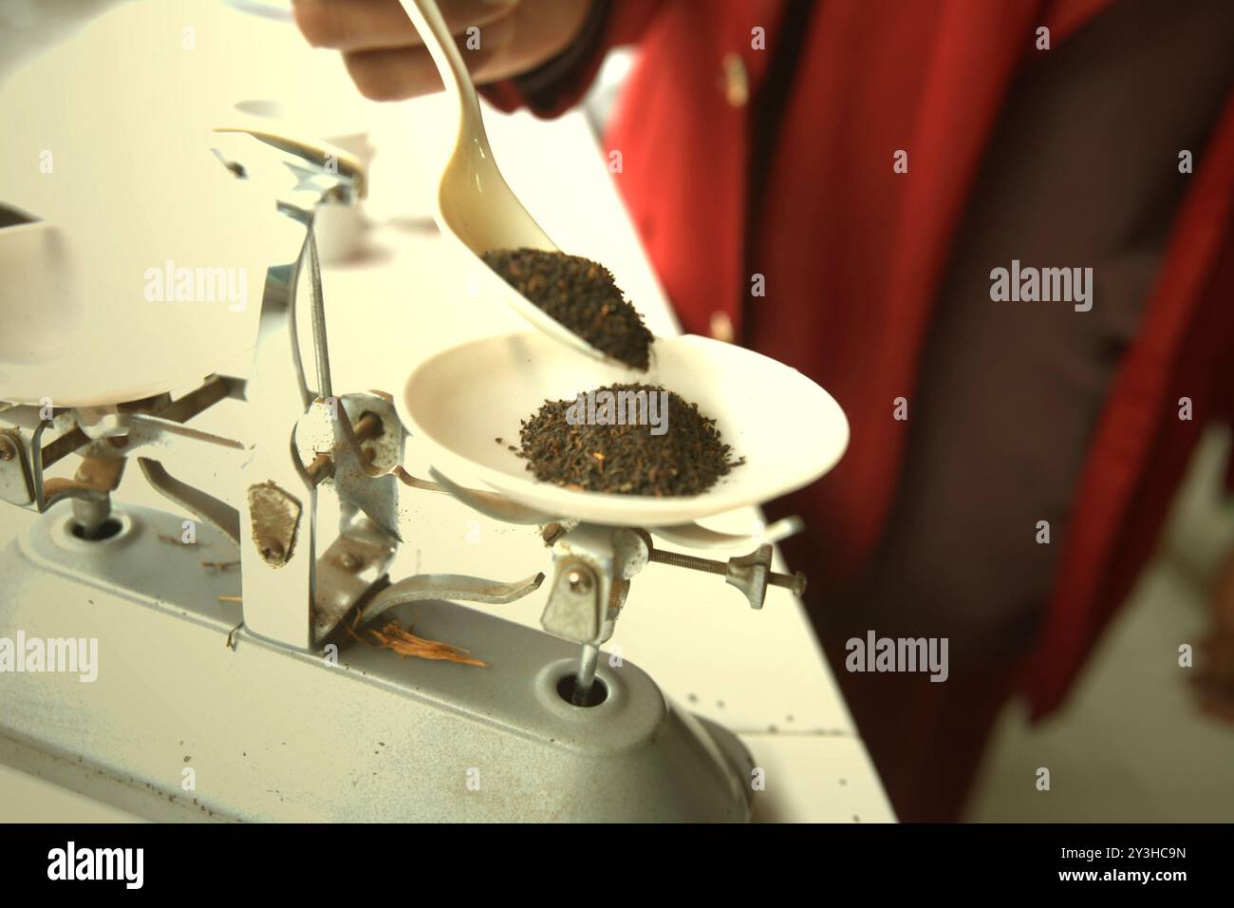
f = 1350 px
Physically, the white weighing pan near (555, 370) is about 11.1 centimetres in length.
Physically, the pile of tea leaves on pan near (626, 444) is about 5.4 centimetres in length.
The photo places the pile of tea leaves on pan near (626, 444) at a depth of 32.2 centimetres.
